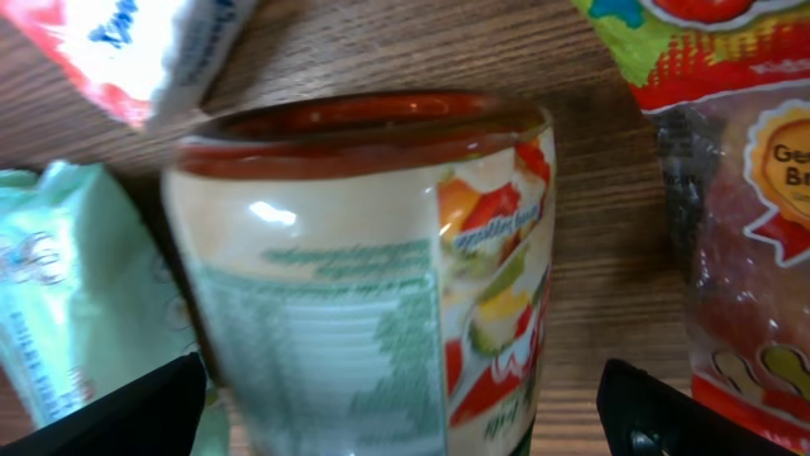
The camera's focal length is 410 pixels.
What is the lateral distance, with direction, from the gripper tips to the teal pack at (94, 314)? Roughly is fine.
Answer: 9 cm left
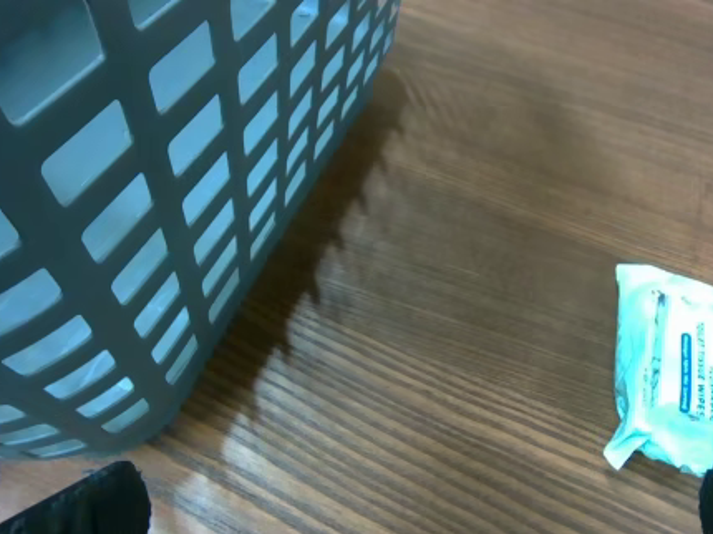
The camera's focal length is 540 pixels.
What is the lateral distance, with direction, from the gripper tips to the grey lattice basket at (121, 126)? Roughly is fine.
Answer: 7 cm left
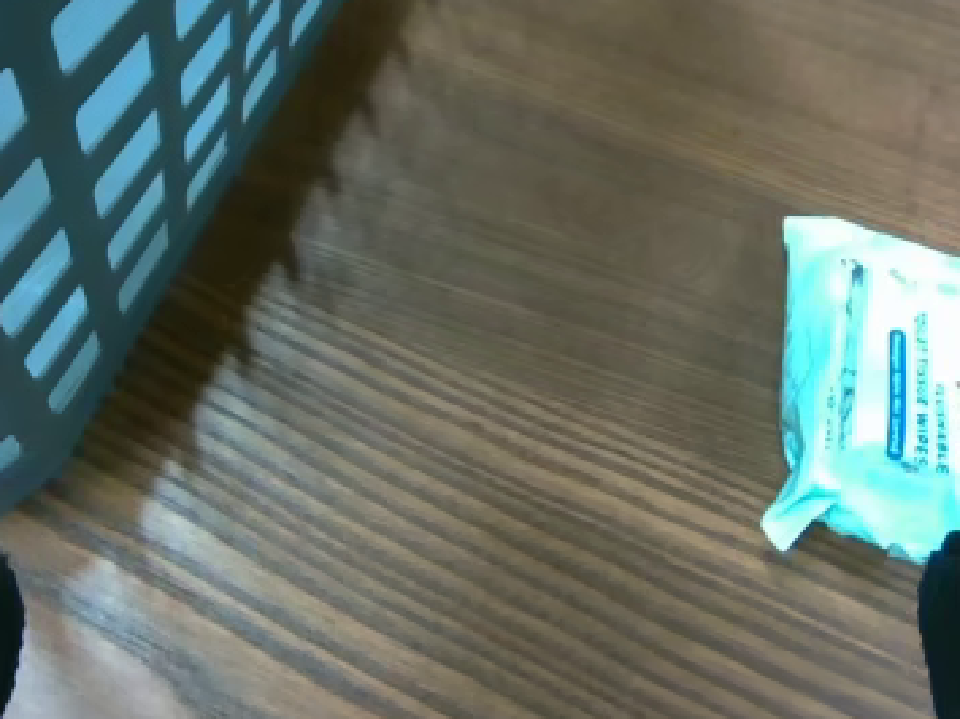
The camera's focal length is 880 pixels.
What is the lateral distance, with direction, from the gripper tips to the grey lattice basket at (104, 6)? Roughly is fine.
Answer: 7 cm left
